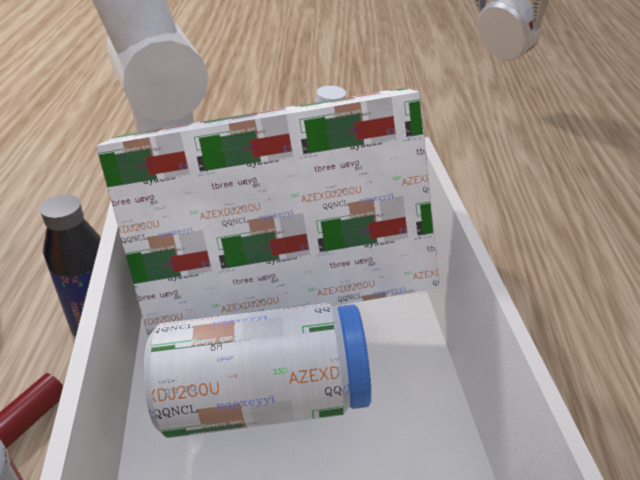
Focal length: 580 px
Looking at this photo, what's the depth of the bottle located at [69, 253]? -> 464 millimeters
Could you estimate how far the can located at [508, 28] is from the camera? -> 787 millimeters
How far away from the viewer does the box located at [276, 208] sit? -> 447 millimeters
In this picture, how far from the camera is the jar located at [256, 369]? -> 377 millimeters
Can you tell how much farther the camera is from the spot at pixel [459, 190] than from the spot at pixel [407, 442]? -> 274 millimeters
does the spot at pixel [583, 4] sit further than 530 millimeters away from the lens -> yes
